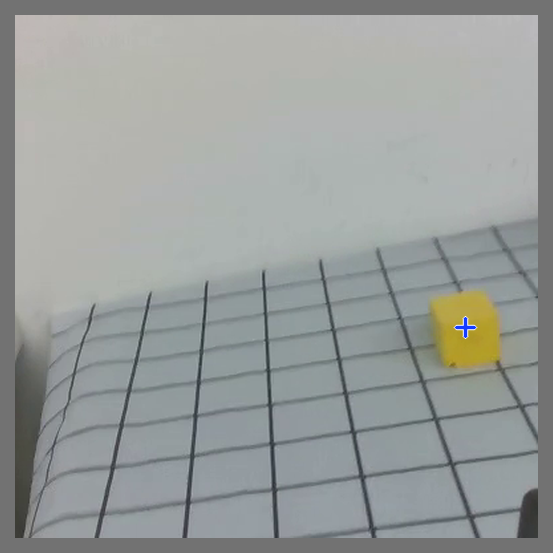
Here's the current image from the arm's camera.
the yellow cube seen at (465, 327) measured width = 1.6 inches
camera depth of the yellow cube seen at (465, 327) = 19.6 inches
